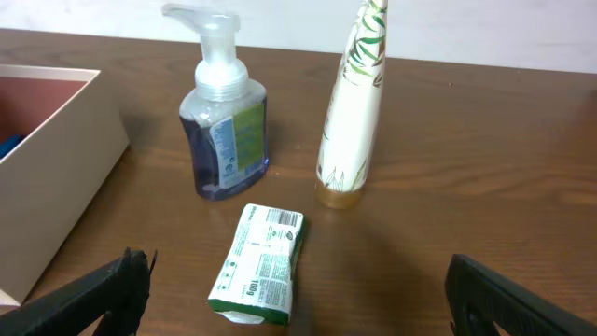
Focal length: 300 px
Estimate how much forward motion is left before the fingertips draw even with the soap packet at [249, 298].
73 millimetres
Am I to the right of the soap packet at [249, 298], meaning I should slide left?
yes
